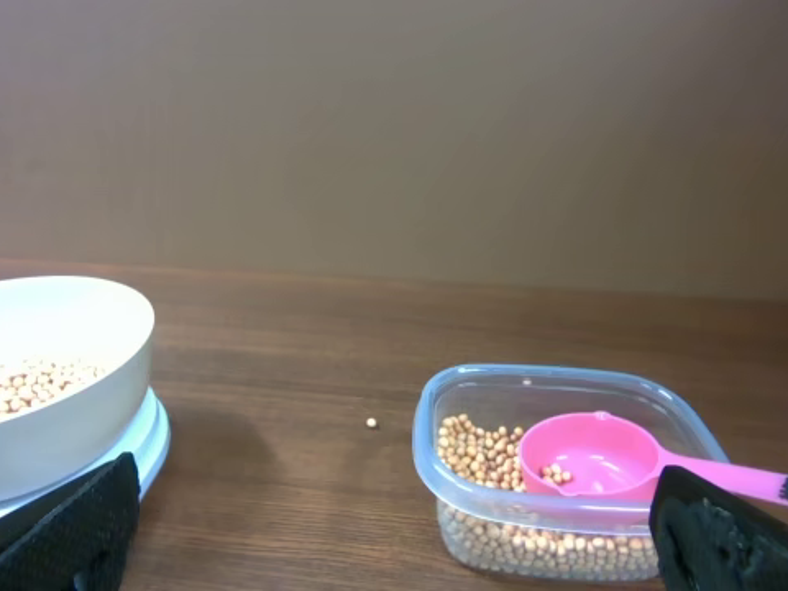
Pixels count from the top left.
What's the distance to the pink scoop from the camera position? In cm, please. Return JSON.
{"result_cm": 31.0}
So is the pink scoop left of the fingers, or right of them? Return JSON.
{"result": "right"}
